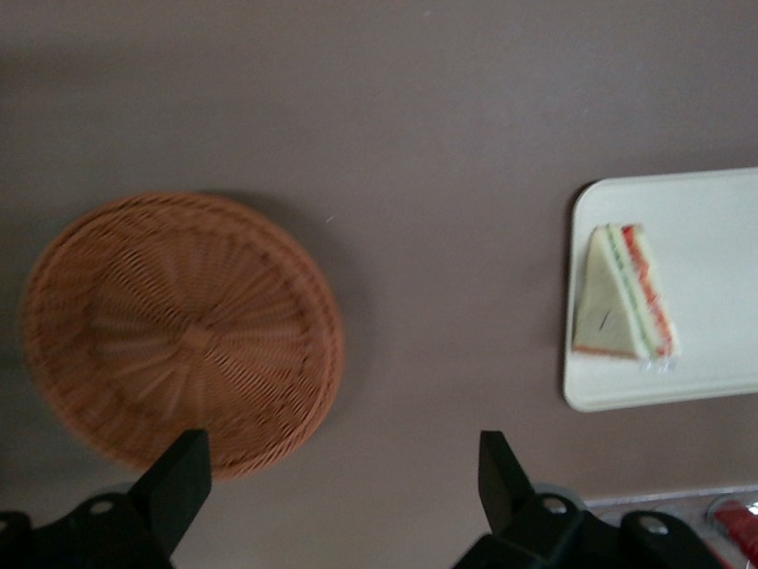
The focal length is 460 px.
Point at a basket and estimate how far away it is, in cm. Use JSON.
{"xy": [178, 333], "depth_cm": 46.4}
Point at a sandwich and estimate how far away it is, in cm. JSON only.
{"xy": [622, 298], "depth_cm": 43.5}
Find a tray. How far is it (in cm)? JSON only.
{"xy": [711, 237], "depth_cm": 49.4}
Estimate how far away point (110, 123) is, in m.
0.414
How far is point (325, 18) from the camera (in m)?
0.404
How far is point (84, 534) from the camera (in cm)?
9.6
